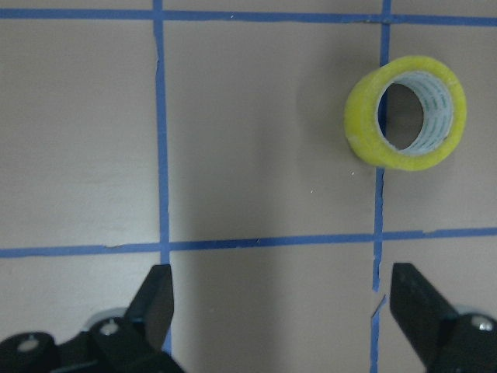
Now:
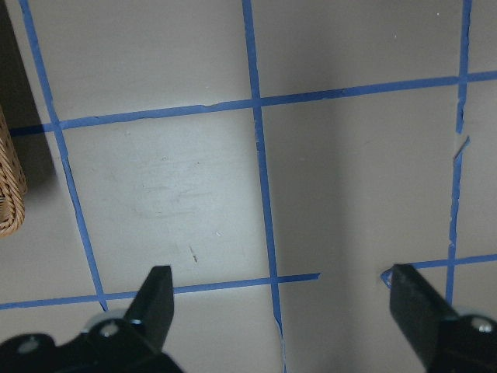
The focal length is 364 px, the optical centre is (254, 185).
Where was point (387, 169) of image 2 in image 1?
[302, 324]
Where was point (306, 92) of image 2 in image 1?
[218, 239]
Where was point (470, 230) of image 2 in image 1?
out of view
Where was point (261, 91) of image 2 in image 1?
[169, 234]
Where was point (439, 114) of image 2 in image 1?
[355, 270]
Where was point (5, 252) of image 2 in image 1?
out of view
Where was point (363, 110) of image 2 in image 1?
[278, 261]
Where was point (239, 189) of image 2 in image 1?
hidden
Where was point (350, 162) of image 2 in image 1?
[263, 315]
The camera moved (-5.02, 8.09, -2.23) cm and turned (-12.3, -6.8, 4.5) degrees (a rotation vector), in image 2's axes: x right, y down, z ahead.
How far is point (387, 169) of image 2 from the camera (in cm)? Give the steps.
Same point in image 1: (302, 324)
Lens distortion: small
With the camera's turn undone = (302, 324) rotated by (12.3, 6.8, -4.5) degrees = (351, 237)
Disparity in y = 237 − 169 = 68 px
Pixels from centre = 237 − 185 = 52 px
Depth = (focal length × move down − pixels from centre × move ahead) ÷ disparity = (364 × 8.09 − 52 × (-2.23)) ÷ 68 = (2944.76 − (-115.96)) ÷ 68 = 3060.72 ÷ 68 = 45.0 cm
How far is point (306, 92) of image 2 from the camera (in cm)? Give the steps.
Same point in image 1: (218, 239)
Lens distortion: small
With the camera's turn undone = (218, 239) rotated by (12.3, 6.8, -4.5) degrees = (263, 161)
Disparity in y = 161 − 92 = 69 px
Pixels from centre = 161 − 185 = -24 px
Depth = (focal length × move down − pixels from centre × move ahead) ÷ disparity = (364 × 8.09 − (-24) × (-2.23)) ÷ 69 = (2944.76 − 53.52) ÷ 69 = 2891.24 ÷ 69 = 41.9 cm
